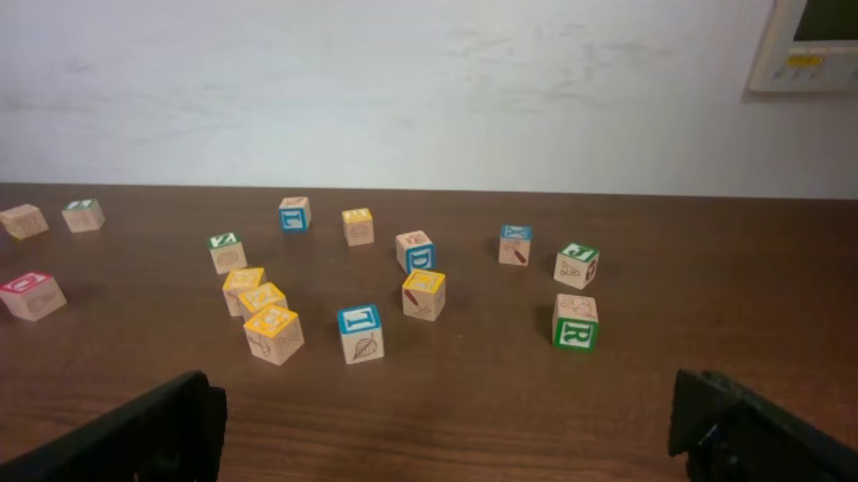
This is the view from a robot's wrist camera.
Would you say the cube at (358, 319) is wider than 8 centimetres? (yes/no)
No.
